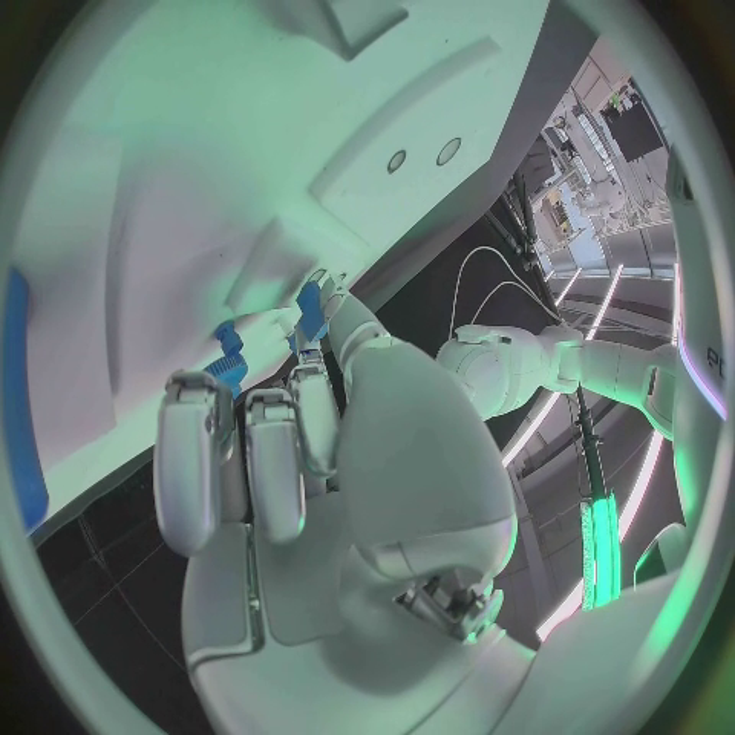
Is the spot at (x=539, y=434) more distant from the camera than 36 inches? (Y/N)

Y

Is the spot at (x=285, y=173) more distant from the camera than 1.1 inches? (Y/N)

Y

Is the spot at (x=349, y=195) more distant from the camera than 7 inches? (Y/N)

N

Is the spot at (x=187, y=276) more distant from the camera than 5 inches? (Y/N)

N

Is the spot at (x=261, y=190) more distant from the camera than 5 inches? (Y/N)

N

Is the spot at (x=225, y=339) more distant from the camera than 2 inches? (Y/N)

Y

